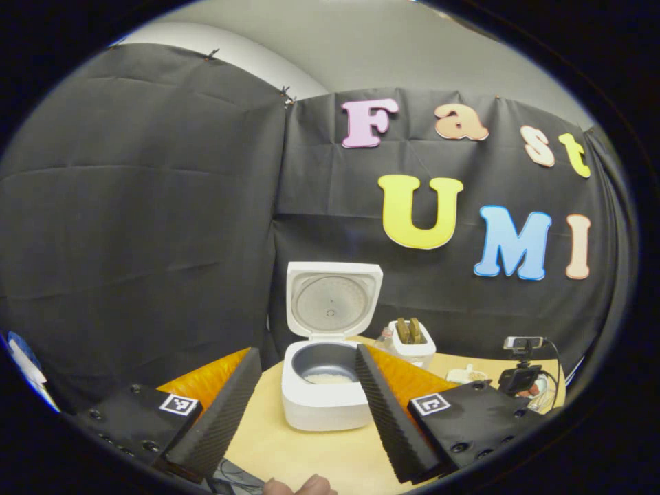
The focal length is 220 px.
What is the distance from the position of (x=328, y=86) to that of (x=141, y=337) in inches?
141.11

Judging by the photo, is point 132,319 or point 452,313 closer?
point 132,319

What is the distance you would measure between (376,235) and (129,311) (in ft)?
3.38

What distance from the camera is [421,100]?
0.80 m

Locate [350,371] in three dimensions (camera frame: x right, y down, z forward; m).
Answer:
(0.074, 0.432, 0.578)

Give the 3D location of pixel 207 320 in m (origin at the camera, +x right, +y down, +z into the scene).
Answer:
(-0.504, 0.348, 0.764)

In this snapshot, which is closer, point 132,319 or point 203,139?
point 132,319

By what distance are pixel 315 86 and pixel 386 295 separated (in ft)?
9.80

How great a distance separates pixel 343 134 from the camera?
3.258ft

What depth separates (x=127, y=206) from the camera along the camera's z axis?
0.47 meters

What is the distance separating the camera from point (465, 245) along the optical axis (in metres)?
0.79

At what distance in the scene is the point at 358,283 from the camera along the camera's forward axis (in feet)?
1.93

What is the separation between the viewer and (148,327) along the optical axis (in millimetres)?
527

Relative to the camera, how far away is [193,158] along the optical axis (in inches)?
26.60

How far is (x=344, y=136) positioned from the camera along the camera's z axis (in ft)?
3.26

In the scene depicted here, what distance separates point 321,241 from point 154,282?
0.75 m
